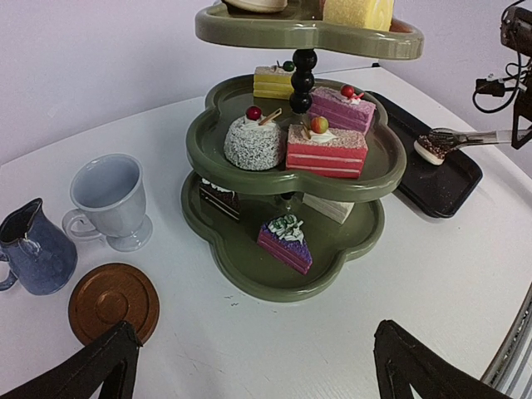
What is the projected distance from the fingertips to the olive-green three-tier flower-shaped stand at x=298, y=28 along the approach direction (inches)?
Still 4.5 inches.

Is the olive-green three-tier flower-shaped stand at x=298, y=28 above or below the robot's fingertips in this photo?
In the photo, the olive-green three-tier flower-shaped stand at x=298, y=28 is above the robot's fingertips.

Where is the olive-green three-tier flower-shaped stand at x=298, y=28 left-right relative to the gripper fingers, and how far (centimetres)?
Looks like 2.4 centimetres to the right.

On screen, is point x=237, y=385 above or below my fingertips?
Point x=237, y=385 appears below the fingertips in the 2D image.

